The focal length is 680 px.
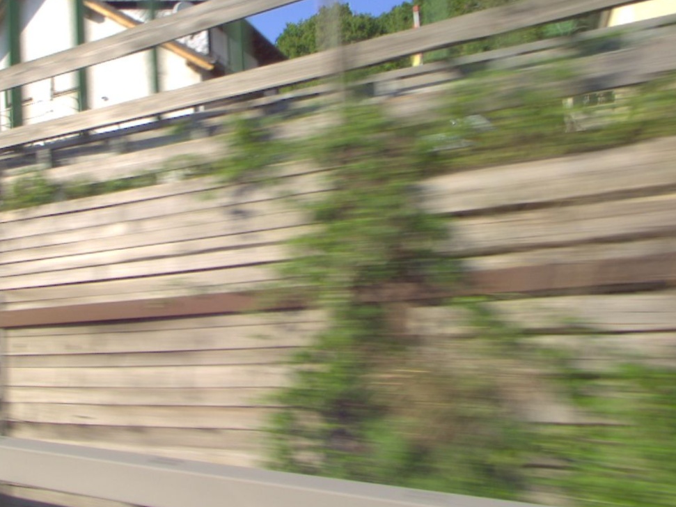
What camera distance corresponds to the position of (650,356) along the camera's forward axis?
289cm

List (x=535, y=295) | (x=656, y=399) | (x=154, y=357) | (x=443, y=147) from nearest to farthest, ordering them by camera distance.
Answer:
(x=656, y=399) → (x=535, y=295) → (x=443, y=147) → (x=154, y=357)

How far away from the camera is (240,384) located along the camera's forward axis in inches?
140

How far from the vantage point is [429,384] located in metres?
3.03

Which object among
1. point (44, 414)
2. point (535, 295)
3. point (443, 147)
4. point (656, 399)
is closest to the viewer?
point (656, 399)

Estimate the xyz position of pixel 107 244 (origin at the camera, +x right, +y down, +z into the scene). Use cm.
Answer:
(-136, -6, 391)

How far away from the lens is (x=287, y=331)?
3.47 meters

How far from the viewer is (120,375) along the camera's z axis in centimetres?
383

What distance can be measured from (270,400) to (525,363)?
3.74 feet

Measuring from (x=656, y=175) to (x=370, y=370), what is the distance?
1358mm

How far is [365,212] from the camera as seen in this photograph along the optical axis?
323 centimetres

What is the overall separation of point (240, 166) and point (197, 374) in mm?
1108

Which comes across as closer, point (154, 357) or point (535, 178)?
point (535, 178)

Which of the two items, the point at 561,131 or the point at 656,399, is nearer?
the point at 656,399

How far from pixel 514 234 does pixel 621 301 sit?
477 mm

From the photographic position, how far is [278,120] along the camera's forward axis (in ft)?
12.5

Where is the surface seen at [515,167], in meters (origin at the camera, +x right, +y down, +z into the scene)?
(0.75, -0.35, 3.20)

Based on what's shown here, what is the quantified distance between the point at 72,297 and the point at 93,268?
0.80ft

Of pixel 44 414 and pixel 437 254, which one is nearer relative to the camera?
pixel 437 254

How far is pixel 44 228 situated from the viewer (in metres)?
4.10

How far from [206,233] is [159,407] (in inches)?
38.2

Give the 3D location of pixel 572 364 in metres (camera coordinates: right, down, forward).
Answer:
(0.93, 0.44, 2.98)

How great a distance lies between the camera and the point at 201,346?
3.64 m
